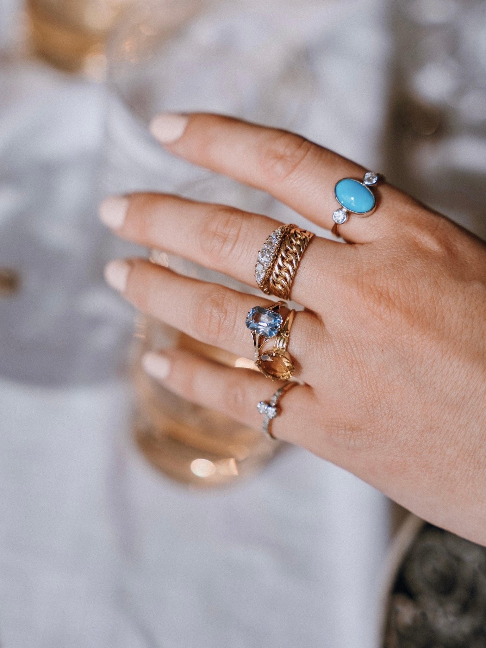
To grasp the turquoise cabochon ring at (355, 197), the gripper must open about 0.6 inches.
The silver ring setting at (272, 409) and the turquoise cabochon ring at (355, 197) are 2.3 inches apart.
Along the camera's viewing axis, the silver ring setting at (272, 409) is 8.4 inches out.
The distance from the camera to the turquoise cabochon ring at (355, 197) is 8.1 inches.
